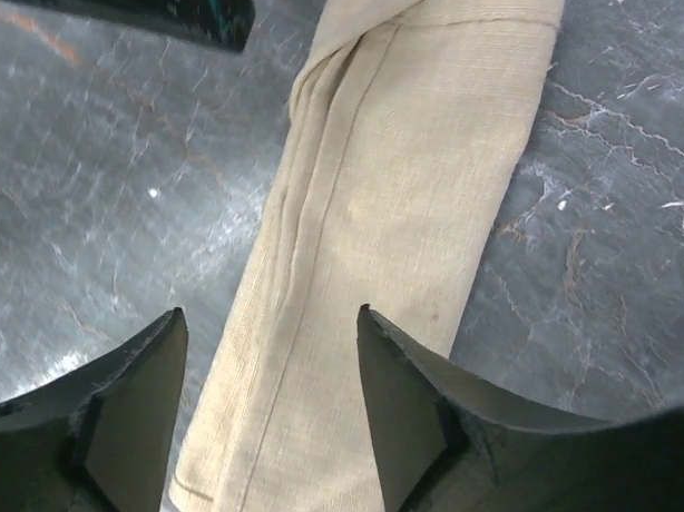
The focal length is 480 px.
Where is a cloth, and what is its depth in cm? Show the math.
Location: (421, 80)
Endpoints: (262, 225), (469, 289)
Apparent size = sqrt((469 - 262)**2 + (289 - 225)**2) = 217 px
True size ~ 8.9 cm
Depth = focal length * true size / apparent size = 480 * 8.9 / 217 = 19.7 cm
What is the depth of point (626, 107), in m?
0.179
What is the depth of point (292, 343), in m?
0.205
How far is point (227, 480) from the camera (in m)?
0.207
